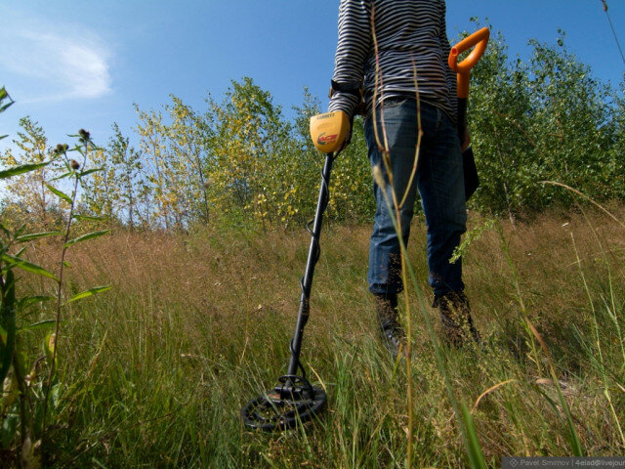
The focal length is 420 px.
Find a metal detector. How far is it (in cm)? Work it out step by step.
Position in the image: (294, 381)
Endpoints: (279, 428), (338, 111)
Apparent size = √((338 - 279)² + (428 - 111)²) = 322 px
Physical size ≈ 86.8 cm
Depth = focal length × physical size / apparent size = 420 × 86.8 / 322 = 113.2 cm
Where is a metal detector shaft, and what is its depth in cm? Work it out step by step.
Position in the image: (311, 267)
Endpoints: (291, 374), (330, 153)
Apparent size = √((330 - 291)² + (374 - 153)²) = 224 px
Physical size ≈ 69.2 cm
Depth = focal length × physical size / apparent size = 420 × 69.2 / 224 = 129.8 cm
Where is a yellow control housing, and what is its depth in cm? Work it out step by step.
Position in the image: (329, 131)
Endpoints: (318, 149), (341, 110)
Apparent size = √((341 - 318)² + (149 - 110)²) = 45 px
Physical size ≈ 15.0 cm
Depth = focal length × physical size / apparent size = 420 × 15.0 / 45 = 140.0 cm
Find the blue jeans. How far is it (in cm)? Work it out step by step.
Position in the image: (429, 186)
Endpoints: (411, 98), (435, 293)
Apparent size = √((435 - 411)² + (293 - 98)²) = 196 px
Physical size ≈ 74.0 cm
Depth = focal length × physical size / apparent size = 420 × 74.0 / 196 = 158.6 cm
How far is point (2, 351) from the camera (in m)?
0.81
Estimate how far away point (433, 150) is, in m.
1.62
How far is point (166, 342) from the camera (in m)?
1.48
